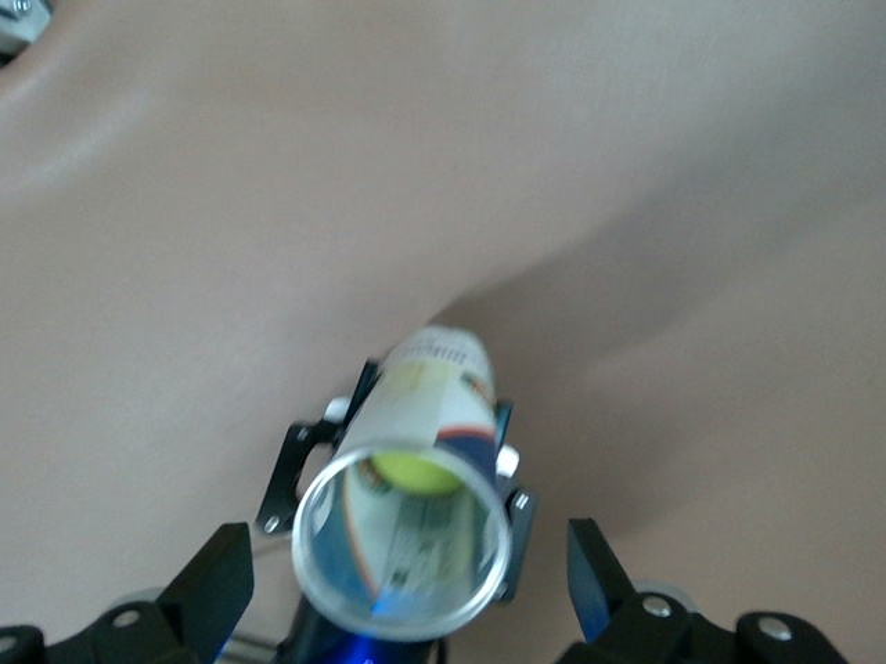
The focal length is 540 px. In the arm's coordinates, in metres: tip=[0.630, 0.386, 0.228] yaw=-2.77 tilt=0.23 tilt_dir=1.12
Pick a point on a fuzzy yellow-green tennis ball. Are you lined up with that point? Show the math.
Fuzzy yellow-green tennis ball: pixel (407, 471)
Where the gripper would land: (481, 333)
Gap right in the image ~ -0.013 m
Gap up in the image ~ -0.010 m
Image right, in the arm's axes = (cos(yaw), sin(yaw)) = (cos(-2.77), sin(-2.77)) = (-0.932, -0.363)
Image up, in the arm's axes = (-sin(yaw), cos(yaw)) = (0.363, -0.932)
Move = gap right * image right + gap up * image up = -0.013 * (-0.932, -0.363) + (-0.010) * (0.363, -0.932) = (0.008, 0.014) m
Goal = tip + move = (0.630, 0.386) + (0.008, 0.014) = (0.638, 0.400) m
Length of the move = sqrt(0.008**2 + 0.014**2) = 0.016 m
Lined up (within 0.02 m)? 0.016 < 0.02, so yes
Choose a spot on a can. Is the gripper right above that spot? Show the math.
Can: pixel (402, 531)
Where the gripper would land: (481, 333)
Gap right in the image ~ -0.013 m
Gap up in the image ~ -0.029 m
Image right, in the arm's axes = (cos(yaw), sin(yaw)) = (cos(-2.77), sin(-2.77)) = (-0.932, -0.363)
Image up, in the arm's axes = (-sin(yaw), cos(yaw)) = (0.363, -0.932)
Move = gap right * image right + gap up * image up = -0.013 * (-0.932, -0.363) + (-0.029) * (0.363, -0.932) = (0.002, 0.032) m
Goal = tip + move = (0.630, 0.386) + (0.002, 0.032) = (0.632, 0.418) m
Length of the move = sqrt(0.002**2 + 0.032**2) = 0.032 m
Lined up (within 0.02 m)? 0.032 >= 0.02, so no
